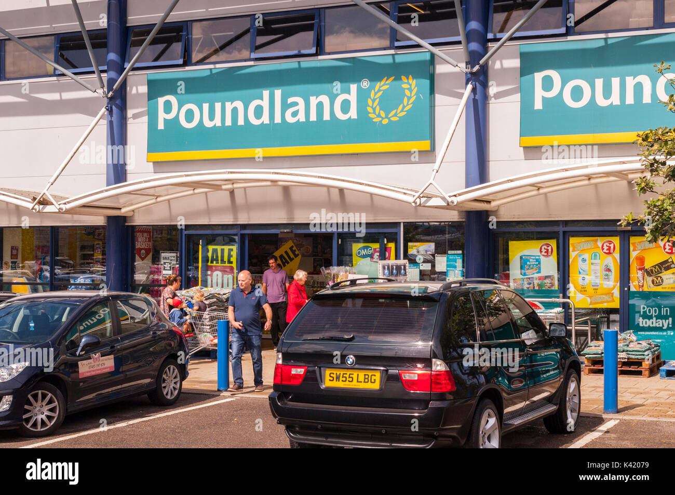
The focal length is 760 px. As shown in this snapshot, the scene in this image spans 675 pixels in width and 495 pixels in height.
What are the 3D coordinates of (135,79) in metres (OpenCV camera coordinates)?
(-4.45, -3.70, 16.84)

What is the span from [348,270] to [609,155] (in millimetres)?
5316

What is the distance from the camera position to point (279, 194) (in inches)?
625

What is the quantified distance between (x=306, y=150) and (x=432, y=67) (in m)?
2.98

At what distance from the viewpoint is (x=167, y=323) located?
405 inches

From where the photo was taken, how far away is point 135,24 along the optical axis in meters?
17.0

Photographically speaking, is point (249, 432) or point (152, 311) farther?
point (152, 311)

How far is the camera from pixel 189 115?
53.5 feet

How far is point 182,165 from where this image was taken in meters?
16.5

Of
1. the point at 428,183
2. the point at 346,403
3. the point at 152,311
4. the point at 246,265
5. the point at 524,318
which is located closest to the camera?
the point at 346,403

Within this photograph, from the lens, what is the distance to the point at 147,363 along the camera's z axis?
9555 millimetres

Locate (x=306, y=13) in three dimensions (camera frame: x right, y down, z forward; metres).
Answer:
(-0.64, -4.83, 15.80)

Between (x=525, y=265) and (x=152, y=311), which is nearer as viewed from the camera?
(x=152, y=311)

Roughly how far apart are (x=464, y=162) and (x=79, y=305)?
8029 mm

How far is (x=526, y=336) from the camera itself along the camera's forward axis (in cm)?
737

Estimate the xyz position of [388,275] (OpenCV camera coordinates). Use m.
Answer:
(0.97, 0.52, 14.48)

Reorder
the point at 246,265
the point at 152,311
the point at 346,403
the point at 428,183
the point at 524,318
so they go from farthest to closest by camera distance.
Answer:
the point at 246,265 > the point at 428,183 > the point at 152,311 > the point at 524,318 > the point at 346,403

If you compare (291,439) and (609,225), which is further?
(609,225)

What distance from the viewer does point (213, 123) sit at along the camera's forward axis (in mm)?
16094

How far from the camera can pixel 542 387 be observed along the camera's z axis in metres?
7.40

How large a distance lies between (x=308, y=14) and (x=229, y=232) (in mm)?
4850

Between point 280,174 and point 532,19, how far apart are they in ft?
18.3

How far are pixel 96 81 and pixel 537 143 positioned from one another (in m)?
9.87
